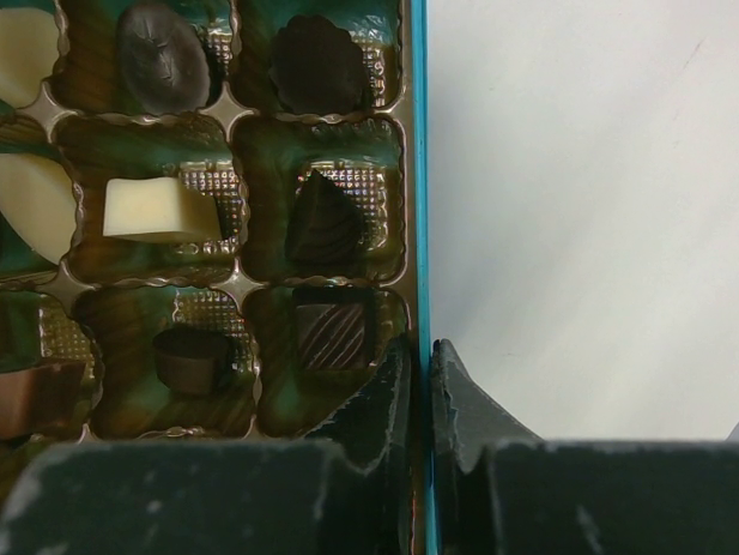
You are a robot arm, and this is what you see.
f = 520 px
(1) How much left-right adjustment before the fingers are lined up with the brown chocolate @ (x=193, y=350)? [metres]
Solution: 0.073 m to the left
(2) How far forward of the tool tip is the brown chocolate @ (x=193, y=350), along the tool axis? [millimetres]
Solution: around 6 mm
